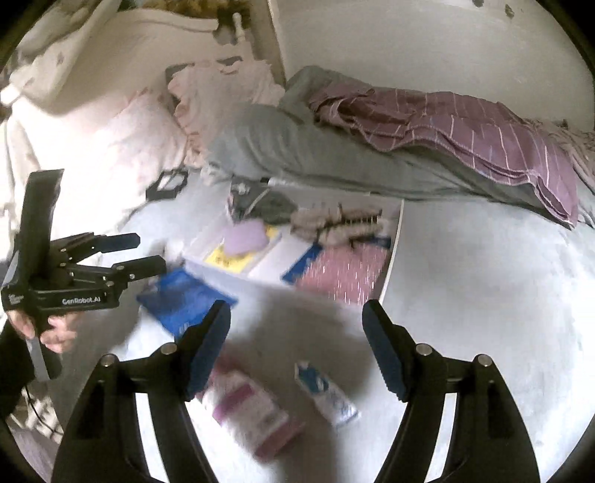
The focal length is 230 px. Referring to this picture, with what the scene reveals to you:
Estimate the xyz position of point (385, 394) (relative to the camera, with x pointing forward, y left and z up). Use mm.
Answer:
(162, -82, -135)

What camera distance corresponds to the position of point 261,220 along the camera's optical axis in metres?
0.334

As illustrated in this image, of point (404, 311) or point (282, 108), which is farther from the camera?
point (282, 108)

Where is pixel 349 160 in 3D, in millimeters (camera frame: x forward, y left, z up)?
(366, -94, 145)

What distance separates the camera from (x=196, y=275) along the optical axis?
318 millimetres

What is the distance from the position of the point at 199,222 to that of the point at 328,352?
13.74 inches

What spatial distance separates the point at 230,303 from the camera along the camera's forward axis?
268 mm

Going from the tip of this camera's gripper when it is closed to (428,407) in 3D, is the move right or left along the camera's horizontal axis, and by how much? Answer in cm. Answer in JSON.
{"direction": "right", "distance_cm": 3.7}

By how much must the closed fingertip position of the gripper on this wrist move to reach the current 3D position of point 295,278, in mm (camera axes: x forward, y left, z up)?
(141, 0, -3)

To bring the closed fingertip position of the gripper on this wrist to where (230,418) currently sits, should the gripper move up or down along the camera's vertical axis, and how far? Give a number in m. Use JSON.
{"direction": "down", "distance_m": 0.093}

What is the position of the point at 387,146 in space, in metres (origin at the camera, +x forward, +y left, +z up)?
(0.337, -0.155, 0.165)

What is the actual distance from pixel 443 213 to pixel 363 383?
29.8 centimetres

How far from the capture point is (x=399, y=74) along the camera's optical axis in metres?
0.789

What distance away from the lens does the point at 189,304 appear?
252 millimetres

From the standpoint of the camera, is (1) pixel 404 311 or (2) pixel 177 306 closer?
(1) pixel 404 311

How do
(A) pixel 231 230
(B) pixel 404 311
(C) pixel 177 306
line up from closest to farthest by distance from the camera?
(B) pixel 404 311 < (C) pixel 177 306 < (A) pixel 231 230

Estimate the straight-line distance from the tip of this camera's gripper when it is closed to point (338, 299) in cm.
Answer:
9.6

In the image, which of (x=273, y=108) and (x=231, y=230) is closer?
(x=231, y=230)

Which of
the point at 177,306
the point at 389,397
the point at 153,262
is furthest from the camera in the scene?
the point at 177,306

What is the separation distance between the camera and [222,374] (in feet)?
0.528

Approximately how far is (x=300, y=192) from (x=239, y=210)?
10.9 centimetres

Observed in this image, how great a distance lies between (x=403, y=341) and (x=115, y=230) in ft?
2.167

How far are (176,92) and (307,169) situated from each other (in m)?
0.642

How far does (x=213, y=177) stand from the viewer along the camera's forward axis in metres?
0.546

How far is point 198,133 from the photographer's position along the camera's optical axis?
2.380 ft

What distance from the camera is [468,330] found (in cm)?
18.1

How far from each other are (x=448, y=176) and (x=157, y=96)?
966mm
